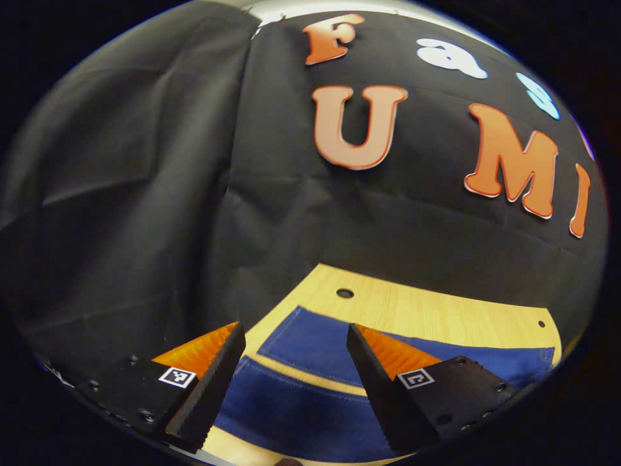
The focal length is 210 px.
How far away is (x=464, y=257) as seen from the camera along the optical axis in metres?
0.575

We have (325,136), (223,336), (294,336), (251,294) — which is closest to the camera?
(223,336)

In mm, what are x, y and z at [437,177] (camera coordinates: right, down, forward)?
(390, -192, 526)

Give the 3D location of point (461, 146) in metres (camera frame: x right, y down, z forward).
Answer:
(0.461, -0.296, 0.449)

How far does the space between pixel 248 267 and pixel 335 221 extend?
42.1 centimetres

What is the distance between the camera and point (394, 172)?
0.581 metres

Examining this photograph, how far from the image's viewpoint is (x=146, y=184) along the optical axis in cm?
42.0

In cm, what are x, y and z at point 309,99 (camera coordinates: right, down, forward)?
(0.5, -53.6, 59.4)

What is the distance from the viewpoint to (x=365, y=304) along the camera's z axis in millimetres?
566

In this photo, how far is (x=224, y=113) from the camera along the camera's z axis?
574mm

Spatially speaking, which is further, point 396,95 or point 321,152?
point 321,152

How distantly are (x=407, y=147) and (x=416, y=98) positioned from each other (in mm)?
200

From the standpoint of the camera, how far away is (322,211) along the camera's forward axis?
748 millimetres

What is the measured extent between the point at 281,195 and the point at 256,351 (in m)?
0.593

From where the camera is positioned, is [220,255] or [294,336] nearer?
[294,336]

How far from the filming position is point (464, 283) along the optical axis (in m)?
0.613

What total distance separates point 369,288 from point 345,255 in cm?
18.0

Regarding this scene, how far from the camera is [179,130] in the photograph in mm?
452

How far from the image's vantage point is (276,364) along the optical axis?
1.026 ft

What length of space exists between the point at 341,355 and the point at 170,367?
393mm

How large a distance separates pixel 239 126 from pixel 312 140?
299 mm

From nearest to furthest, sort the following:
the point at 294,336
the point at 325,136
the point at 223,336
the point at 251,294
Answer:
the point at 223,336 < the point at 294,336 < the point at 325,136 < the point at 251,294
